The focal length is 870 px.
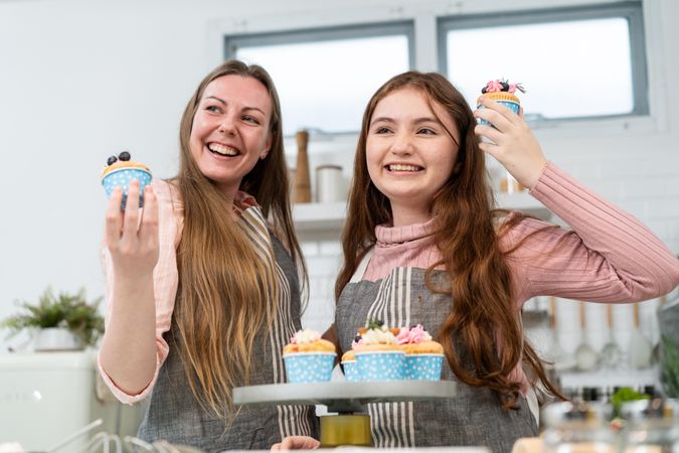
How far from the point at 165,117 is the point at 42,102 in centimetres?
74

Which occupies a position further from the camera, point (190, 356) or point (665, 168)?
point (665, 168)

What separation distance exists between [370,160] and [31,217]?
10.6ft

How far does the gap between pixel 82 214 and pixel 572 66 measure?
274 centimetres

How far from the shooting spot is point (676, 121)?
4.42m

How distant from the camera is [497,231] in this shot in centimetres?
198

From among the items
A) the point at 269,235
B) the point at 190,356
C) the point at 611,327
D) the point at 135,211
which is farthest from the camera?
the point at 611,327

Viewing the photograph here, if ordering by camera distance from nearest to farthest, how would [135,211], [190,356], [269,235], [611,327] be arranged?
1. [135,211]
2. [190,356]
3. [269,235]
4. [611,327]

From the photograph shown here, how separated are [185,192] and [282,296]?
0.35m

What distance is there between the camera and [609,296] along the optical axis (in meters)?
1.86

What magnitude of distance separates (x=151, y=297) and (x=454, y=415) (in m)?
0.66

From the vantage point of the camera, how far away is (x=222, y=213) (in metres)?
2.09

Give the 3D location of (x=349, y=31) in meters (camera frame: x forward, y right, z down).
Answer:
(4.81, 0.06, -1.07)

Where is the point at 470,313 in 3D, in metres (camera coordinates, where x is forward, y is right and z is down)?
(1.82, 0.27, 0.18)

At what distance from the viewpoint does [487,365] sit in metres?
1.79

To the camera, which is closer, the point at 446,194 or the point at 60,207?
the point at 446,194

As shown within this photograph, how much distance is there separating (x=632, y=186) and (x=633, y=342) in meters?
0.79

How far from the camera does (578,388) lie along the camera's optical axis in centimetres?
424

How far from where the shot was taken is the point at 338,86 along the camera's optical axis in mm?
4824

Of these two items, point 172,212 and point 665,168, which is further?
point 665,168

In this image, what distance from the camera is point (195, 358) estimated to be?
1896 mm

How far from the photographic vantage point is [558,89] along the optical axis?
4.63m

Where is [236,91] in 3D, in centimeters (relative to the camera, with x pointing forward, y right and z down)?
(231, -27, -36)
